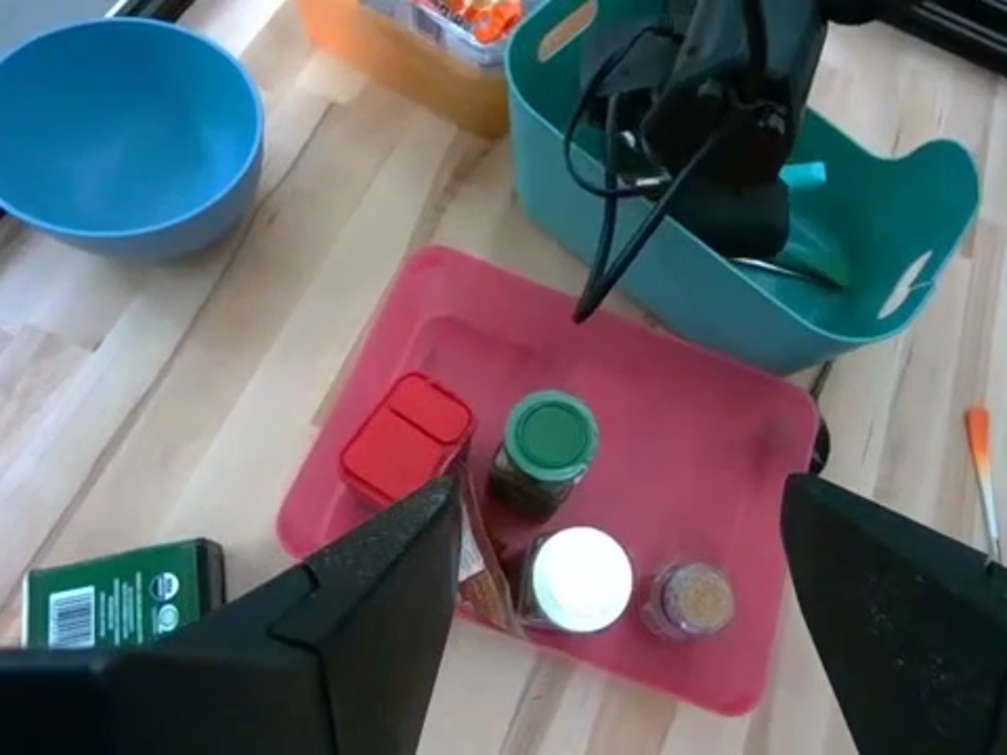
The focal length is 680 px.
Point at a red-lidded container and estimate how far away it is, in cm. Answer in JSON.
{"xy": [412, 439], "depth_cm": 33.0}
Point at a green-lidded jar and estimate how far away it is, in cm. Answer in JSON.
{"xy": [550, 439], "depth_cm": 31.5}
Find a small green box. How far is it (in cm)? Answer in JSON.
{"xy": [112, 600], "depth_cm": 32.8}
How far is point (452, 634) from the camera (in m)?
0.38
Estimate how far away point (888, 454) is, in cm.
46.8
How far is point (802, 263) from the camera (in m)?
0.50
